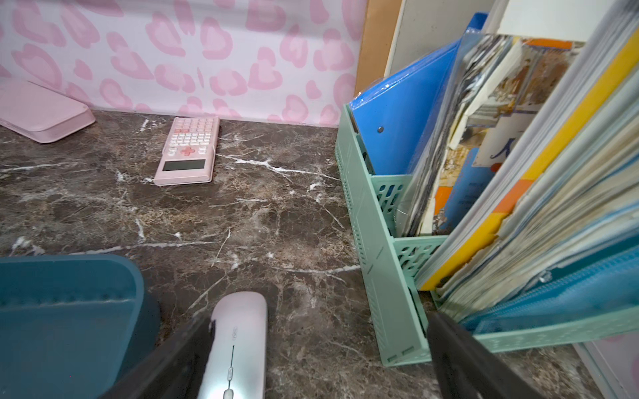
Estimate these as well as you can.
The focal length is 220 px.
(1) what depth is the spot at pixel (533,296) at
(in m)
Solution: It's about 0.165 meters away.
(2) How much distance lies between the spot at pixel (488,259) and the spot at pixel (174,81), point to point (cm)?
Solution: They're about 58.5 centimeters apart.
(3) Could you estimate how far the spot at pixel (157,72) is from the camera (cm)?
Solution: Close to 45.0 centimeters.
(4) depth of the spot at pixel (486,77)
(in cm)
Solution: Roughly 15.9 centimeters from the viewpoint.
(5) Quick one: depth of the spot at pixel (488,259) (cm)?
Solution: Its depth is about 18.9 centimeters.
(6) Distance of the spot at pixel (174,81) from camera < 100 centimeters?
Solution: Yes
